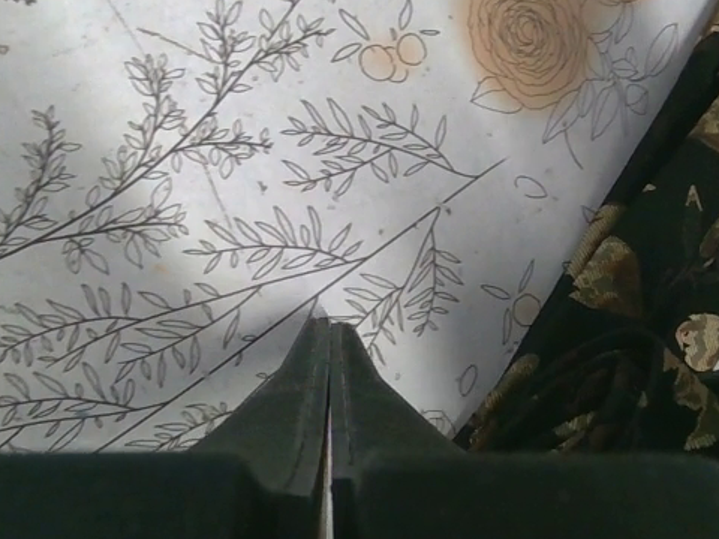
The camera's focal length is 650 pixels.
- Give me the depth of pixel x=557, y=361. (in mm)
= 165
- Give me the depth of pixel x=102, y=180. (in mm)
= 135
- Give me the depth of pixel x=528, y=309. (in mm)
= 177
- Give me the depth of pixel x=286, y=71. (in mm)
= 150
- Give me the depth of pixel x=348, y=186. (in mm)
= 156
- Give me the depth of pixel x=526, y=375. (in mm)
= 168
